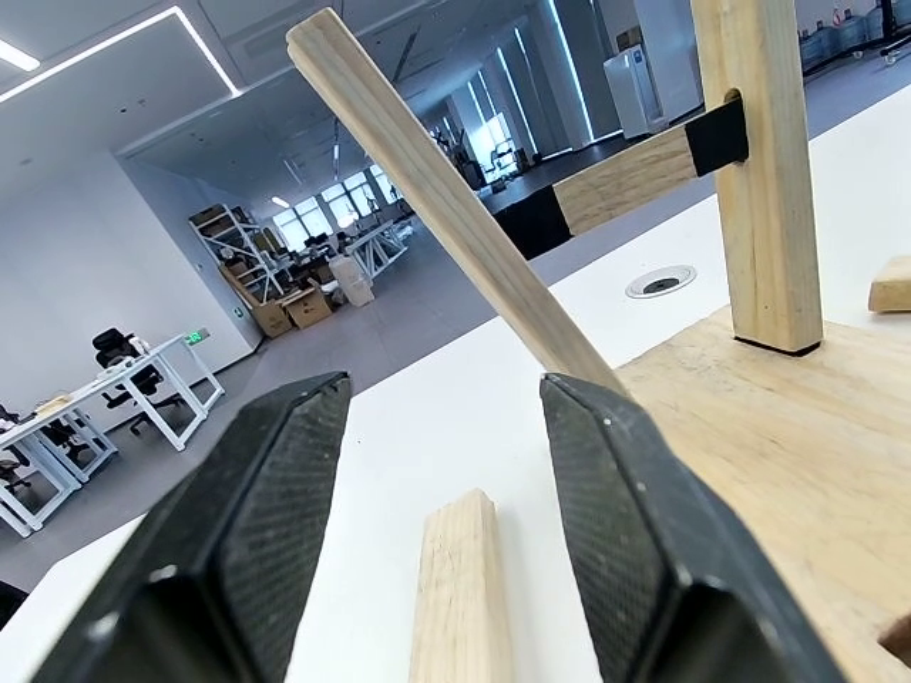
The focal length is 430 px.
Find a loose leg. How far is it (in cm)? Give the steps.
Location: (460, 598)
Endpoints: (417, 586), (504, 586)
Size in pixels = 504 - 417 = 87 px
Physical size ≈ 3.8 cm
Depth = focal length * physical size / size in pixels = 430 * 3.8 / 87 = 18.8 cm
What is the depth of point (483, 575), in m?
0.18
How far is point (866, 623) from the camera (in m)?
0.11
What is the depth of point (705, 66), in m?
0.19
